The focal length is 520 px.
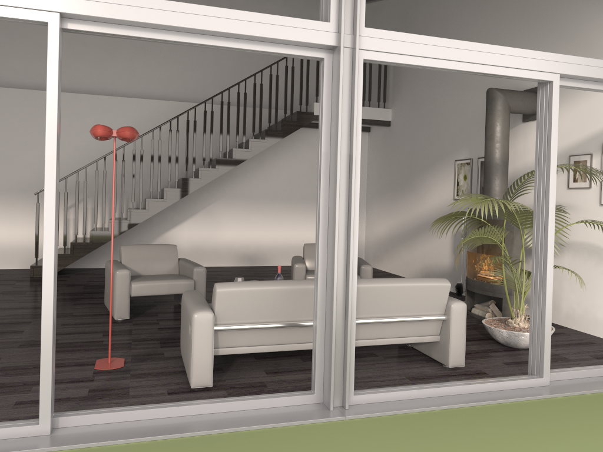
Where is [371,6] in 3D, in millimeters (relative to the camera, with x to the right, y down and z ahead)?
(1421, -4021, 10537)

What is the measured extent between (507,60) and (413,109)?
5.38m

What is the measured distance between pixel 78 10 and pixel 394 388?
2.90 metres

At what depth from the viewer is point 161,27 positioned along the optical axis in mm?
2893

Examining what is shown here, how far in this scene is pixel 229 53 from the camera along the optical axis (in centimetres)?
1070

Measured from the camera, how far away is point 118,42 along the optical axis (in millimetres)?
10056

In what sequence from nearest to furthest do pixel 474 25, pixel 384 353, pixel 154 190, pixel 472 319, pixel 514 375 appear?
1. pixel 514 375
2. pixel 384 353
3. pixel 472 319
4. pixel 474 25
5. pixel 154 190

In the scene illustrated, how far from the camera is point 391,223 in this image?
951 centimetres

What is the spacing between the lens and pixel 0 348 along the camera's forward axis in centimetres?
427

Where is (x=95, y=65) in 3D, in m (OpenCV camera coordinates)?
(-3.92, -2.67, 9.95)

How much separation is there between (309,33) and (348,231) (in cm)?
120

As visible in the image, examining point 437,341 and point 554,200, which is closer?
point 554,200

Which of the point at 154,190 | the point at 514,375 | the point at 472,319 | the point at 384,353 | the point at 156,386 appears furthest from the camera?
the point at 154,190

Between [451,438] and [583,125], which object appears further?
[583,125]

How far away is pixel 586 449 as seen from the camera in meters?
2.78

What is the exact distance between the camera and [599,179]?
4776 mm

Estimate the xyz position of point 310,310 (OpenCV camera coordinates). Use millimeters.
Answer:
(61, 743, 3703)

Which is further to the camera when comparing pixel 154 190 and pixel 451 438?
pixel 154 190

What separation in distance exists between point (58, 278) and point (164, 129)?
314 cm

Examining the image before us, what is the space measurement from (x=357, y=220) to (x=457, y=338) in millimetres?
1472

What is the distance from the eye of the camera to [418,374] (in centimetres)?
392

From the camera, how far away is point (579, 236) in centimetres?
545

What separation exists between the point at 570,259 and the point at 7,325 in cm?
574
